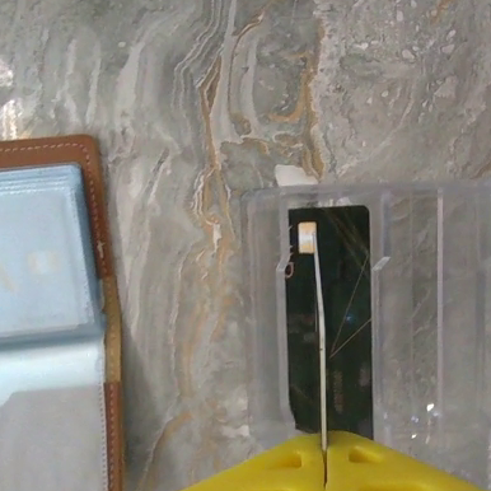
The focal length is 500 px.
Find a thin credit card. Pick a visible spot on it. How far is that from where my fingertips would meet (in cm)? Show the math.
Where the fingertips would meet: pixel (322, 454), depth ≈ 9.3 cm
Thin credit card: pixel (342, 224), depth ≈ 16.2 cm
Forward = object depth - fingertip depth = 16.2 - 9.3 = 6.9 cm
Right of the fingertips ≈ 0.7 cm
Down from the fingertips ≈ -4.9 cm
Straight-line distance = √(forward² + right² + down²) = √(6.9² + 0.7² + (-4.9)²) = 8.5 cm
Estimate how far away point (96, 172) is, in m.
0.20
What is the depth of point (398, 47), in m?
0.20
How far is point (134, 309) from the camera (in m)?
0.21
